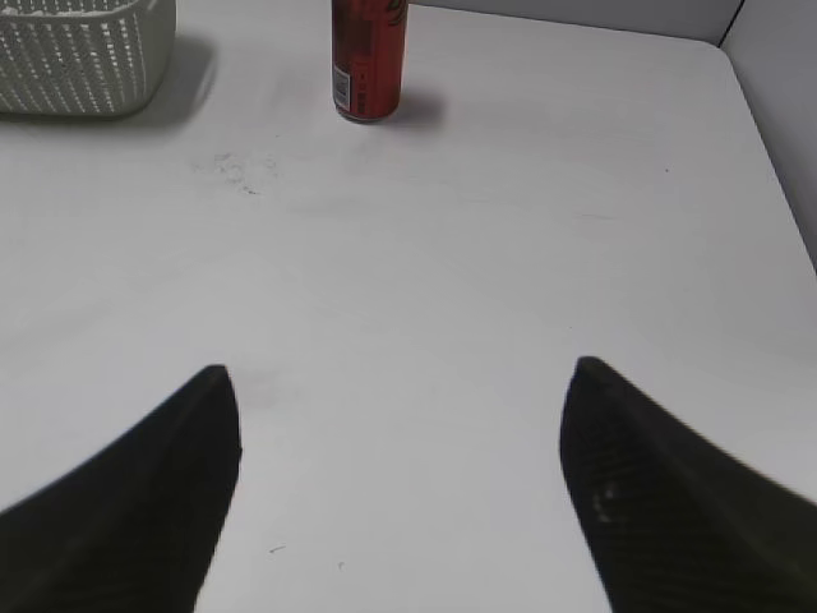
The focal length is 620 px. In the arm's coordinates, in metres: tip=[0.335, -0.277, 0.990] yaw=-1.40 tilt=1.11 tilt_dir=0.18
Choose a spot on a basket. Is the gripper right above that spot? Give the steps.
Basket: at (81, 52)
Going straight down, the gripper lands: below the image
Offset right in the image ~ -0.209 m
Offset up in the image ~ 0.325 m
Image right, in the arm's axes = (cos(yaw), sin(yaw)) = (cos(-1.40), sin(-1.40)) = (0.170, -0.985)
Image up, in the arm's axes = (-sin(yaw), cos(yaw)) = (0.985, 0.170)
Move = offset right * image right + offset up * image up = -0.209 * (0.170, -0.985) + 0.325 * (0.985, 0.170) = (0.285, 0.261) m
Goal = tip + move = (0.335, -0.277) + (0.285, 0.261) = (0.620, -0.016) m
Length of the move = sqrt(0.285**2 + 0.261**2) = 0.386 m
Lined up (within 0.02 m)? 0.386 >= 0.02, so no
